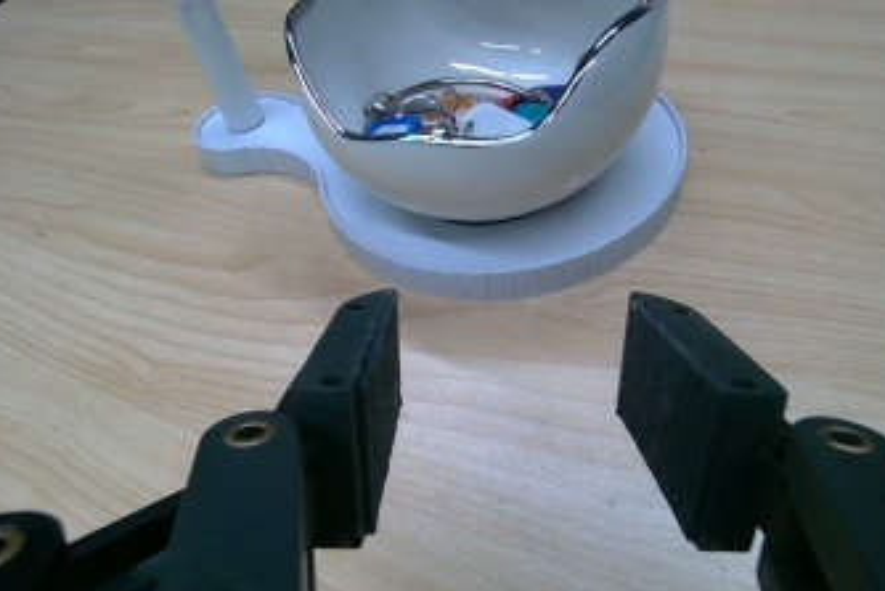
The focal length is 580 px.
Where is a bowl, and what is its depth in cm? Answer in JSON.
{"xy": [409, 59], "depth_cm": 25.9}
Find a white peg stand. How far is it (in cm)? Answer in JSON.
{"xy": [531, 255], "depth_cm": 22.0}
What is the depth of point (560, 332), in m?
0.213
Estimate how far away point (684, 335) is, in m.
0.088
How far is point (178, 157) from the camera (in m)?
0.327
